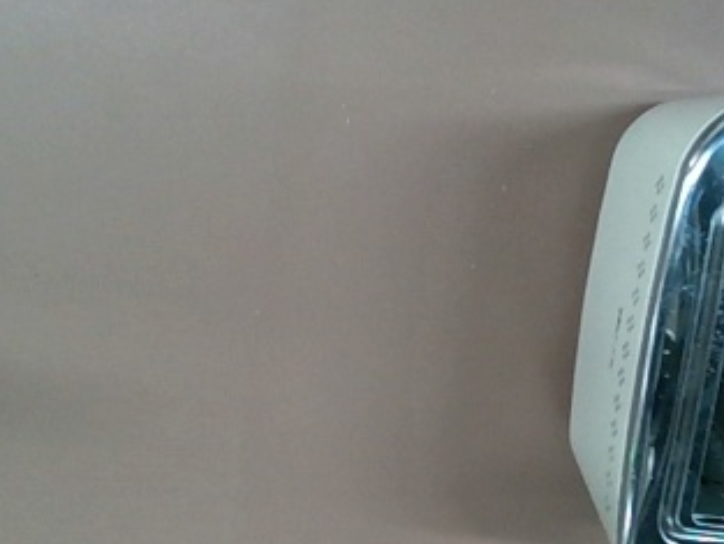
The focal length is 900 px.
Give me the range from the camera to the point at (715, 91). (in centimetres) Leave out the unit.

54.2

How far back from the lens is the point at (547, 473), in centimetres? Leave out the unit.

59.1

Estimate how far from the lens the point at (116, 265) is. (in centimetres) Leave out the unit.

59.0

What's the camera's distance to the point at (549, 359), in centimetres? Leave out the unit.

57.8

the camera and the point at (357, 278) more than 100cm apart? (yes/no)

No.

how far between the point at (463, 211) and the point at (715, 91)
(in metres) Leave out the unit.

0.170

